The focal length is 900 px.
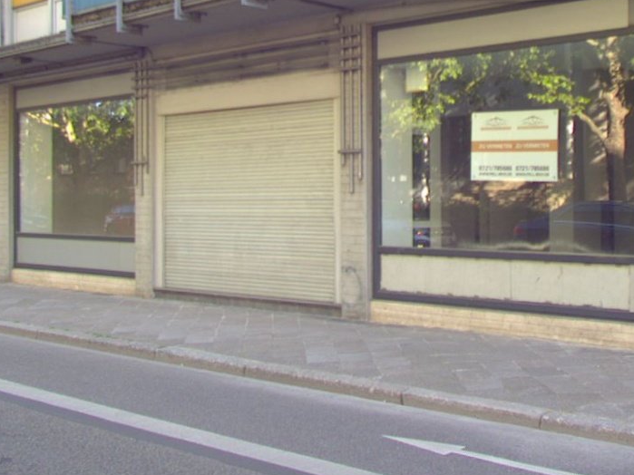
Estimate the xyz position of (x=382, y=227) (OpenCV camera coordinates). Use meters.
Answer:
(0.76, -0.12, 10.43)

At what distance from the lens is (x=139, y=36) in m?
12.0

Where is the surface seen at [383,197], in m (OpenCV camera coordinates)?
(0.77, -0.46, 10.47)

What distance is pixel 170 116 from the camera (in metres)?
12.9

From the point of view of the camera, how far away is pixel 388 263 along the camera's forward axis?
10.3 meters

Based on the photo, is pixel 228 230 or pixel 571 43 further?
pixel 228 230

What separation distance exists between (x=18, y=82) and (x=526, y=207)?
11.1 metres

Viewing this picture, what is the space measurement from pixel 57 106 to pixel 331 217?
617 cm

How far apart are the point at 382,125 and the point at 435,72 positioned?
1.13 metres

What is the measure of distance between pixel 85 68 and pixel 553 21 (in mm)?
7874

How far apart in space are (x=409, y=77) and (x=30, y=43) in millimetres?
7910

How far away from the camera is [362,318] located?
1053cm

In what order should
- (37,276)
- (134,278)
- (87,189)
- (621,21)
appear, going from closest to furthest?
(621,21) < (134,278) < (37,276) < (87,189)

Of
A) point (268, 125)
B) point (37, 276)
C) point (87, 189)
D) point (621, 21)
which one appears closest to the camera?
point (621, 21)

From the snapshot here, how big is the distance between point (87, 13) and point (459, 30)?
16.4 feet

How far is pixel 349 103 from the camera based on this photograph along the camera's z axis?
10.5 m

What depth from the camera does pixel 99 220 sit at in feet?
71.7

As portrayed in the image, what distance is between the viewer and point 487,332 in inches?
372

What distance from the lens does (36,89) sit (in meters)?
15.2

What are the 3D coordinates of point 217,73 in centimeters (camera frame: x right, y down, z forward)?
(-135, -216, 1217)

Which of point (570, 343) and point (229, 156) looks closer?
point (570, 343)

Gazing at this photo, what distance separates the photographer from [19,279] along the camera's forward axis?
15707 mm

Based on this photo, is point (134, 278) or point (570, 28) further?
point (134, 278)
